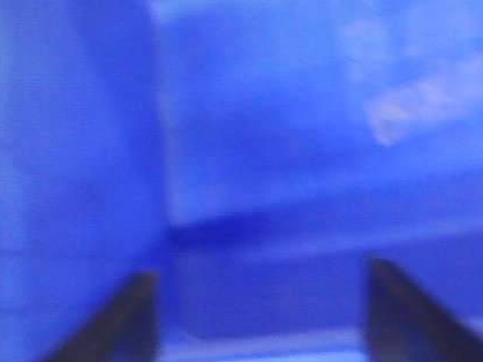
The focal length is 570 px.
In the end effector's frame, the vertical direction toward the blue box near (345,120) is down.
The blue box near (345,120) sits 26.5 centimeters from the gripper's fingertips.
